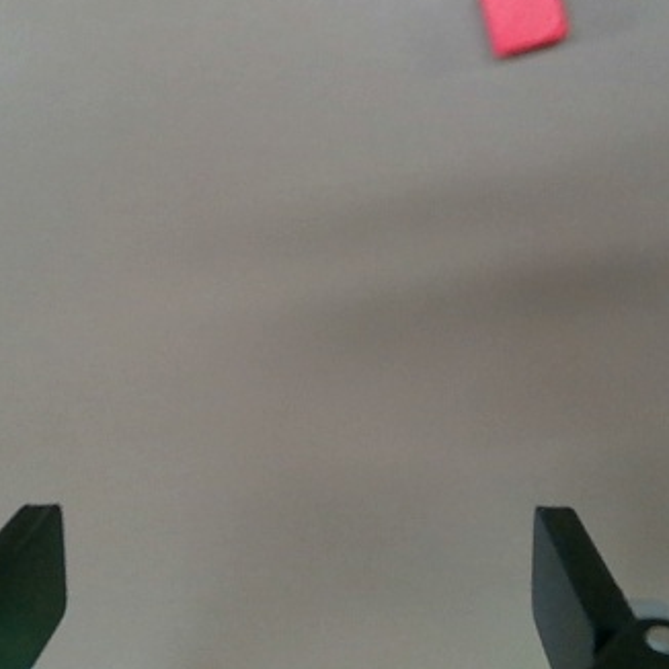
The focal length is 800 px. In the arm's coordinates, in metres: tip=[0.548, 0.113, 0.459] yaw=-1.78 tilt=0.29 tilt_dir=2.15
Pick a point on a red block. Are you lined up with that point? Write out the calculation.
Red block: at (524, 9)
Going straight down, the gripper lands at: (464, 129)
Error right in the image ≈ 0.041 m
Error up in the image ≈ 0.088 m
Image right, in the arm's axes = (cos(yaw), sin(yaw)) = (cos(-1.78), sin(-1.78)) = (-0.208, -0.978)
Image up, in the arm's axes = (-sin(yaw), cos(yaw)) = (0.978, -0.208)
Move = error right × image right + error up × image up = 0.041 × (-0.208, -0.978) + 0.088 × (0.978, -0.208) = (0.078, -0.058) m
Target = tip + move = (0.548, 0.113) + (0.078, -0.058) = (0.626, 0.055) m
Distance to move = √(0.078² + (-0.058)²) = 0.097 m
Lined up (within 0.02 m)? 0.097 ≥ 0.02, so no
